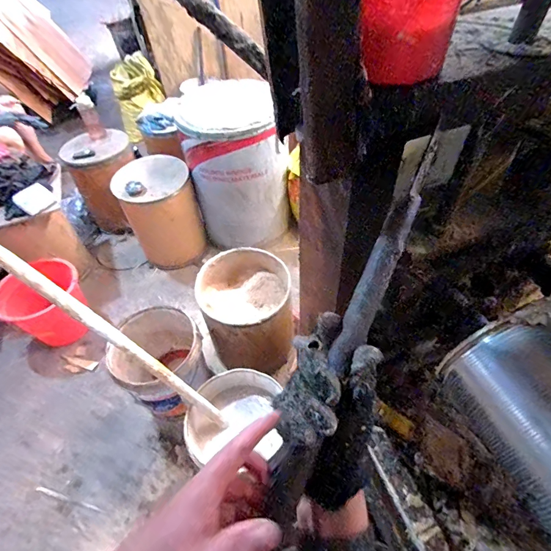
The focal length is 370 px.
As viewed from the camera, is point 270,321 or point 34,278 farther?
point 270,321

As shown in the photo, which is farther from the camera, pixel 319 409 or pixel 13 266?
pixel 13 266

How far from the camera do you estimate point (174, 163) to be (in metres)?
1.634

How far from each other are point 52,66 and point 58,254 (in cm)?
139.5

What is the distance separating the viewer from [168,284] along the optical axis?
5.819ft

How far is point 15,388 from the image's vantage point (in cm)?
144.2

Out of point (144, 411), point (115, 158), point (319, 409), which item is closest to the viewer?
point (319, 409)

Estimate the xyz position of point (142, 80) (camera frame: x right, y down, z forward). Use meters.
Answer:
(-0.821, -1.207, 2.262)

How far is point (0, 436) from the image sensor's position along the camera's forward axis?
52.25 inches

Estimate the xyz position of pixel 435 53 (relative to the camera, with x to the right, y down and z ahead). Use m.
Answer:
(0.151, -0.209, 0.345)

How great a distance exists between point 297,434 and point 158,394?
0.989 meters

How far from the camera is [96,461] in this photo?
1233 mm

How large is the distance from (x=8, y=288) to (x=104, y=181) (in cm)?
61.0

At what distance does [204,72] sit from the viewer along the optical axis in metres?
2.446

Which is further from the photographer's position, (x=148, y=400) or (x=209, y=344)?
(x=209, y=344)

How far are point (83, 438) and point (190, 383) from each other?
0.486 metres

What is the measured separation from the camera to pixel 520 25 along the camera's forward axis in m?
0.394

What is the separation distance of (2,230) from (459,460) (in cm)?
170.0

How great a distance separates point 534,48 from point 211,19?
0.380 meters

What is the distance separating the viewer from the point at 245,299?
54.51 inches

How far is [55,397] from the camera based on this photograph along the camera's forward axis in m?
1.415

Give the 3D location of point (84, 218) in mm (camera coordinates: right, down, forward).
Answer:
(-999, -299, 1916)

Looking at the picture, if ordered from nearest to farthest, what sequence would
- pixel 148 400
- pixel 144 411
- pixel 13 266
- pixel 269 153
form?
pixel 13 266 → pixel 148 400 → pixel 144 411 → pixel 269 153
